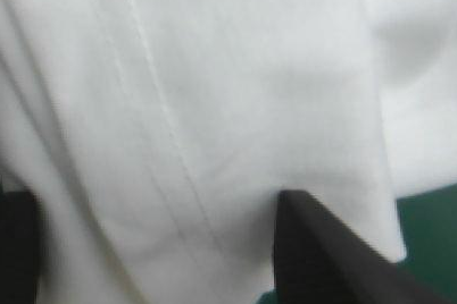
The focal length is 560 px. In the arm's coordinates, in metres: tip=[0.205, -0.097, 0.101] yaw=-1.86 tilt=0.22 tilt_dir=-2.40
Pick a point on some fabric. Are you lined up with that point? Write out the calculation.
Fabric: at (224, 23)
Going straight down, the gripper lands at: (162, 230)
Error right in the image ~ 0.015 m
Error up in the image ~ 0.043 m
Image right, in the arm's axes = (cos(yaw), sin(yaw)) = (cos(-1.86), sin(-1.86)) = (-0.285, -0.958)
Image up, in the arm's axes = (-sin(yaw), cos(yaw)) = (0.958, -0.285)
Move = error right * image right + error up * image up = 0.015 * (-0.285, -0.958) + 0.043 * (0.958, -0.285) = (0.037, -0.027) m
Goal = tip + move = (0.205, -0.097) + (0.037, -0.027) = (0.242, -0.124) m
Length of the move = sqrt(0.037**2 + (-0.027)**2) = 0.046 m
Lined up (within 0.02 m)? 0.046 >= 0.02, so no
